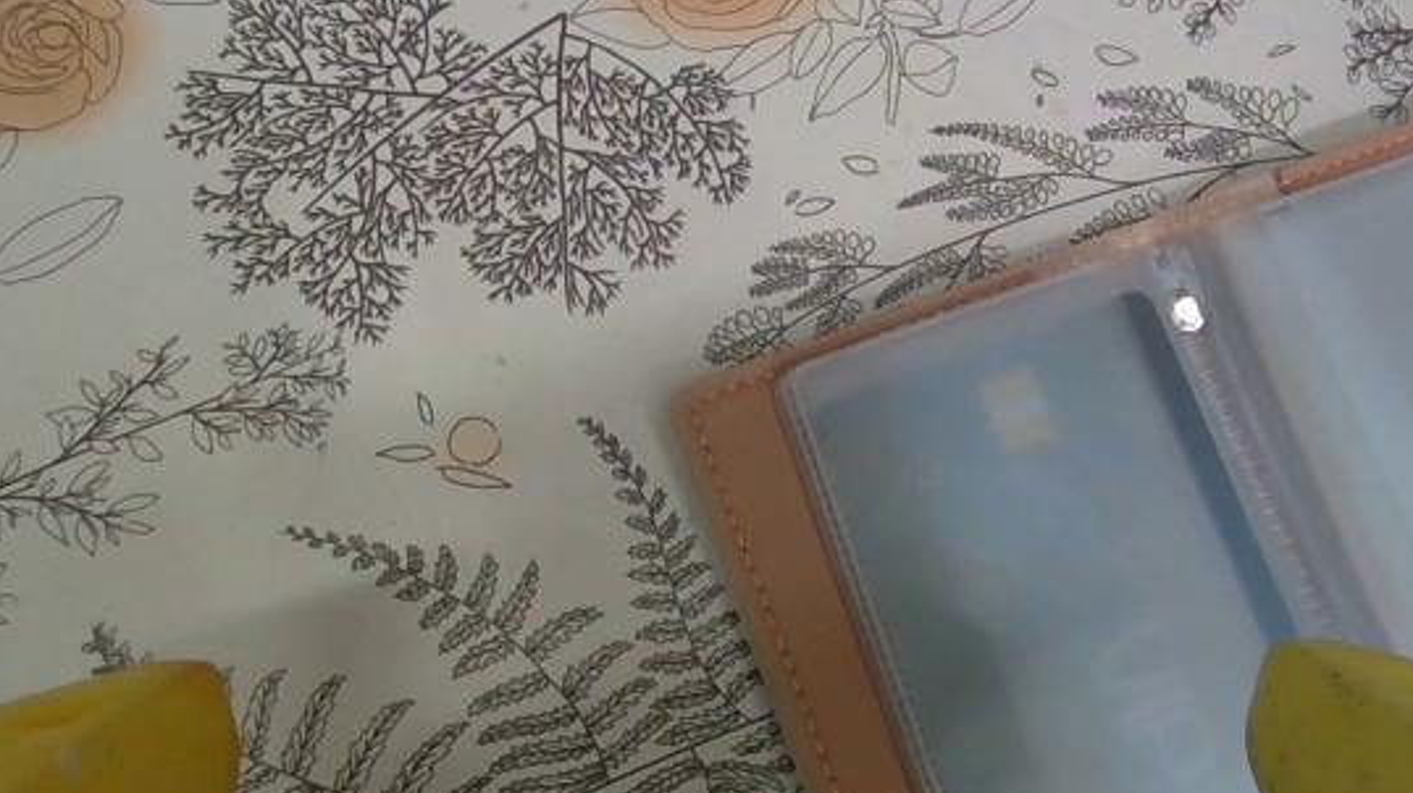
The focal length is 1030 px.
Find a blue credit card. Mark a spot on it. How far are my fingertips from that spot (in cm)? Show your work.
Where the fingertips would meet: pixel (740, 704), depth ≈ 9.4 cm
Blue credit card: pixel (1054, 565), depth ≈ 14.2 cm
Ahead = object depth - fingertip depth = 14.2 - 9.4 = 4.8 cm
Right of the fingertips ≈ 4.5 cm
Down from the fingertips ≈ -0.1 cm
Straight-line distance = √(ahead² + right² + down²) = √(4.8² + 4.5² + (-0.1)²) = 6.6 cm
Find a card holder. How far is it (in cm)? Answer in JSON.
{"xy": [1022, 513], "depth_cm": 14.3}
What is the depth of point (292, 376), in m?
0.147
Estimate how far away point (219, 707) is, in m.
0.093
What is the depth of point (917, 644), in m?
0.140
